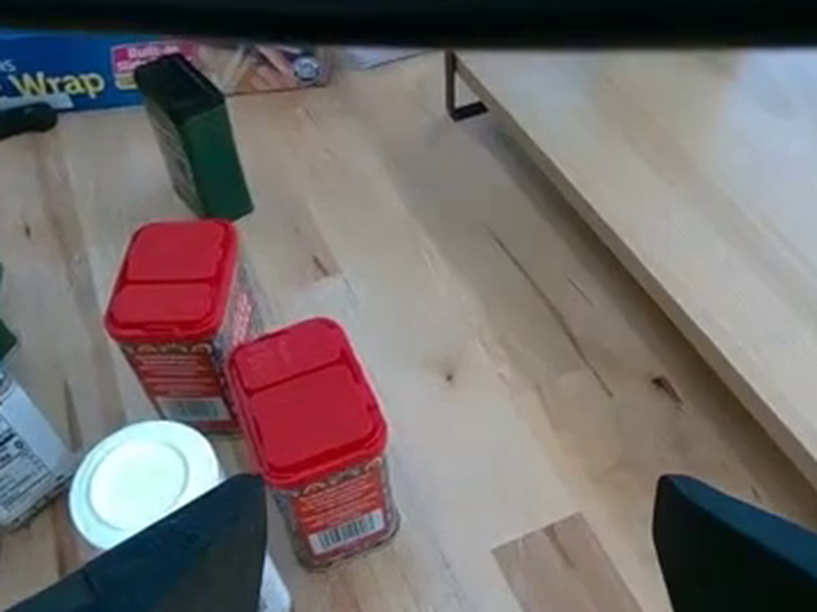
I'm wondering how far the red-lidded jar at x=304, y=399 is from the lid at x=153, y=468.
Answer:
6.2 centimetres
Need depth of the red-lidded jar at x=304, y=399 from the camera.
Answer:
26.5 centimetres
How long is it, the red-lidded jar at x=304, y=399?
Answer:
9.4 centimetres
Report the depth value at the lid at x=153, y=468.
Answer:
22.2 centimetres
